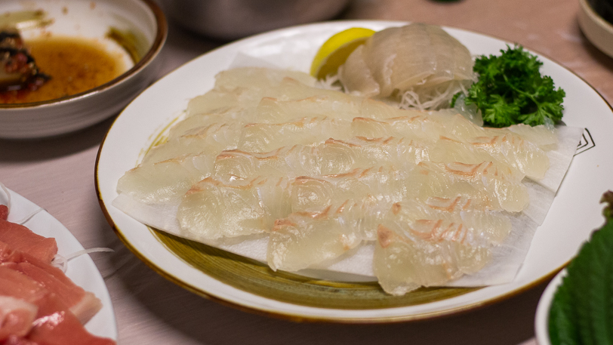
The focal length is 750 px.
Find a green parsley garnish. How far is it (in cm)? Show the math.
Pixel: (514, 90)
Edges: (473, 69), (562, 109)
Size in pixels = √((562 - 473)² + (109 - 69)²) = 98 px
True size ≈ 6.1 cm
Distance = focal length × true size / size in pixels = 750 × 6.1 / 98 = 46.7 cm
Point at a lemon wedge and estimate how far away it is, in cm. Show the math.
Pixel: (337, 50)
Edges: (311, 74), (368, 28)
Size in pixels = √((368 - 311)² + (74 - 28)²) = 73 px
True size ≈ 5.1 cm
Distance = focal length × true size / size in pixels = 750 × 5.1 / 73 = 52.4 cm
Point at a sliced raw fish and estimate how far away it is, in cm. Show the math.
Pixel: (165, 178)
Edges: (118, 191), (213, 164)
Size in pixels = √((213 - 118)² + (191 - 164)²) = 99 px
True size ≈ 5.5 cm
Distance = focal length × true size / size in pixels = 750 × 5.5 / 99 = 41.7 cm
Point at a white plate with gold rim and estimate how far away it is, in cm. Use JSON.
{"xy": [329, 296], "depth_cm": 36.5}
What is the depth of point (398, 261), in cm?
36.4
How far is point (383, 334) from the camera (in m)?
0.372
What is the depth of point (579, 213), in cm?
39.4
